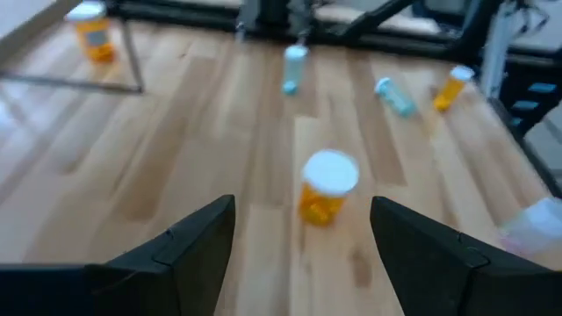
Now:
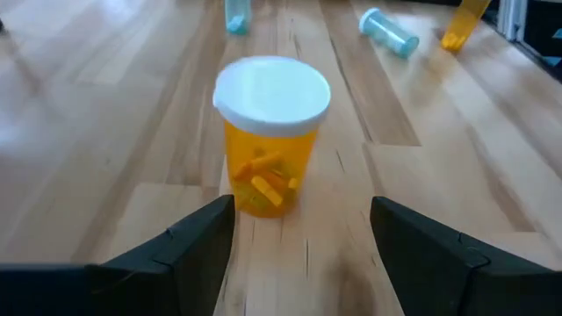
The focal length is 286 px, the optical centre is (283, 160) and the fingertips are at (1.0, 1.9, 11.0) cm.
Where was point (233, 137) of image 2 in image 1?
[307, 188]
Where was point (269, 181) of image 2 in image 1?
[320, 206]
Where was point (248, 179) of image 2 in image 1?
[310, 205]
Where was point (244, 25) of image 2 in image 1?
[296, 89]
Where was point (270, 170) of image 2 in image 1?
[322, 201]
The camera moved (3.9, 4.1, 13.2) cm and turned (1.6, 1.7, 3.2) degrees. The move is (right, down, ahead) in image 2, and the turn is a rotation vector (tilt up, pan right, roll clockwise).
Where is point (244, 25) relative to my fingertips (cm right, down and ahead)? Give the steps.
Match in image 1: (296, 89)
Lens distortion: small
With the camera's turn undone = (296, 89) rotated by (-1.6, -1.7, -3.2) degrees = (284, 97)
Disparity in y = 97 − 25 = 72 px
Pixels from centre = 97 − 160 = -63 px
Depth = (focal length × move down − pixels from centre × move ahead) ÷ disparity = (286 × 4.1 − (-63) × 13.2) ÷ 72 = (1172.6 − (-831.6)) ÷ 72 = 2004.2 ÷ 72 = 27.8 cm
Right of the camera ≈ -3.8 cm
Down from the camera ≈ -13.3 cm
Offset = (right, down, depth) − fingertips = (-3.8, -13.3, 27.8) − (1.0, 1.9, 11.0) = (-4.8, -15.2, 16.8) cm
Between the fingers? no
